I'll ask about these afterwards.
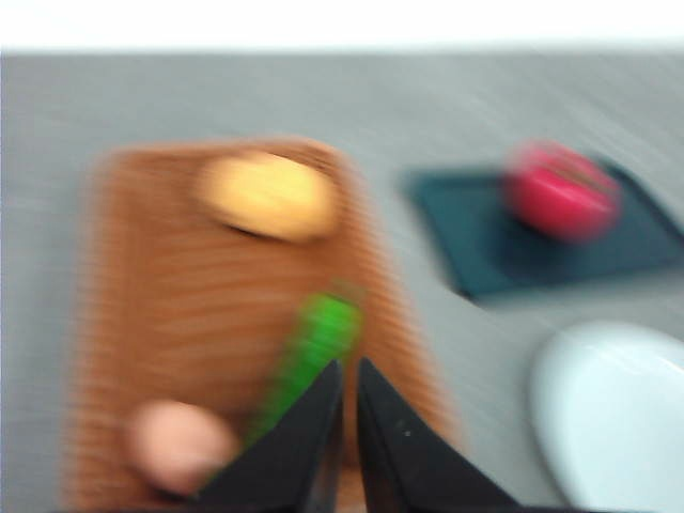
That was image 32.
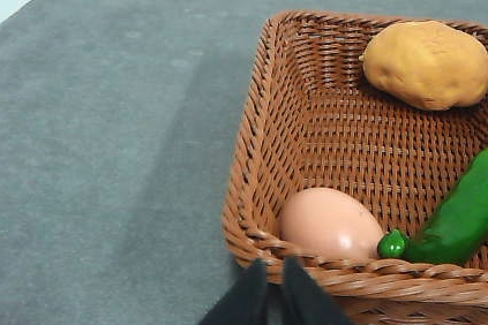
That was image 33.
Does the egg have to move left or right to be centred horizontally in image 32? Right
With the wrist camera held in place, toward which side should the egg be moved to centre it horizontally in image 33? Left
